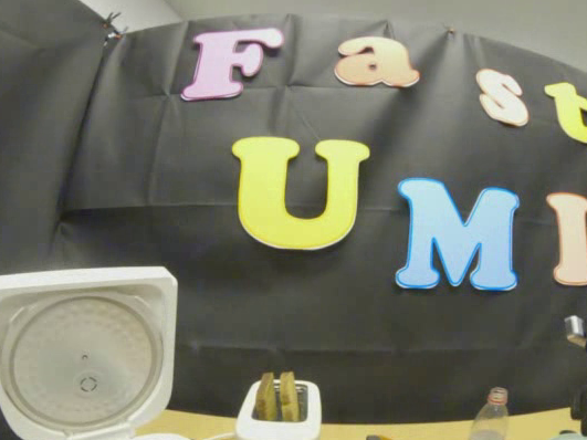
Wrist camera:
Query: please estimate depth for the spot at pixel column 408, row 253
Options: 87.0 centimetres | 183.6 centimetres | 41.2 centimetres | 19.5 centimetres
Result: 87.0 centimetres
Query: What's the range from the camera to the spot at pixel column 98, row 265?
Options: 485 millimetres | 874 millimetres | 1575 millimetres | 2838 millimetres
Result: 874 millimetres
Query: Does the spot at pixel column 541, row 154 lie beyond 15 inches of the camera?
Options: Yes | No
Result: Yes
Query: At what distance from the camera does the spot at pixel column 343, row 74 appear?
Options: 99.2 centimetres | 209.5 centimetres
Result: 99.2 centimetres
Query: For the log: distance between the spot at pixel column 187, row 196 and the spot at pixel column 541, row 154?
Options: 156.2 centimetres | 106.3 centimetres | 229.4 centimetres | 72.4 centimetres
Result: 106.3 centimetres
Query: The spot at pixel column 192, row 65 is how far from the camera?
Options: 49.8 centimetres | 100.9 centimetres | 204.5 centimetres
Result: 100.9 centimetres
